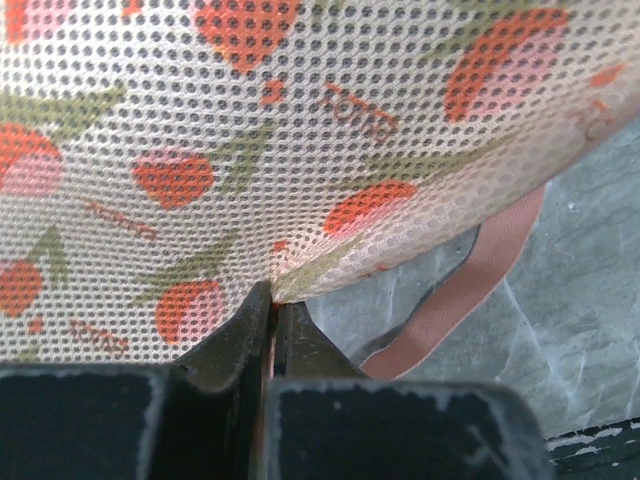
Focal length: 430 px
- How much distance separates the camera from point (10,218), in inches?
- 4.9 in.
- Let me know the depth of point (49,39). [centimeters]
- 10.0 cm.
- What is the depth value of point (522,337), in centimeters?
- The depth is 18.7 cm.
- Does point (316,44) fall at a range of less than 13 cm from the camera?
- Yes
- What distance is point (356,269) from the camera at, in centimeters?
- Its depth is about 11.7 cm.
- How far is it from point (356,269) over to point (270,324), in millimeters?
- Around 28 mm, point to point.
